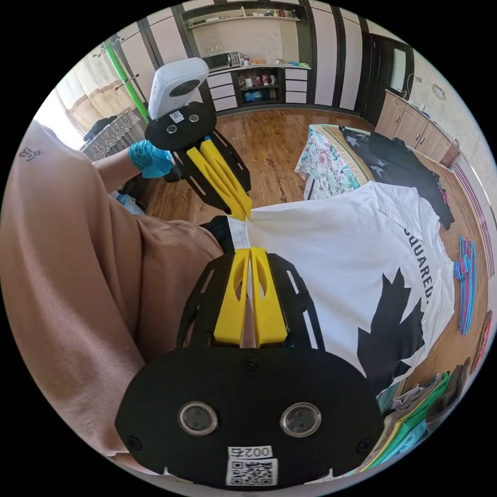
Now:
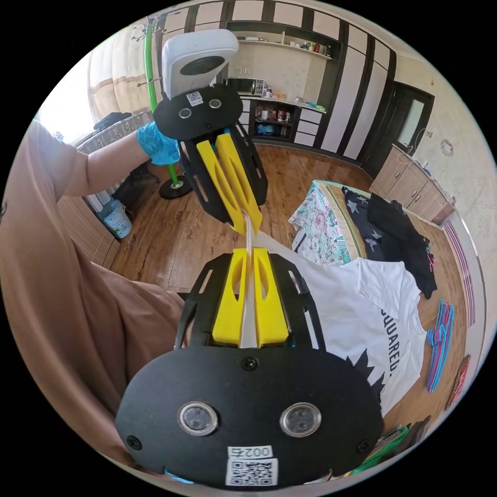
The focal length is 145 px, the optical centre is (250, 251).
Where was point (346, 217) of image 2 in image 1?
[347, 149]
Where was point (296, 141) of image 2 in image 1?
[288, 101]
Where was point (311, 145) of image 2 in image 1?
[304, 102]
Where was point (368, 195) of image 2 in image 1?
[367, 133]
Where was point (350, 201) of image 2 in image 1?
[349, 137]
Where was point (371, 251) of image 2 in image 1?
[379, 177]
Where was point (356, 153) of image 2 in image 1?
[353, 103]
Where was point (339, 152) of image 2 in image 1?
[335, 105]
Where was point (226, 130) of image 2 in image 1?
moved
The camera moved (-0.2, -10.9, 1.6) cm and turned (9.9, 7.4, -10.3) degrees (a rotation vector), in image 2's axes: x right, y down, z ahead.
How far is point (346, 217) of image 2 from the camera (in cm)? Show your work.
In image 1: (347, 149)
Lens distortion: too large to triangulate
Estimated depth ≈ 47.8 cm
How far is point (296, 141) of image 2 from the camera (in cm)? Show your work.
In image 1: (288, 101)
Lens distortion: too large to triangulate
Estimated depth ≈ 193.6 cm
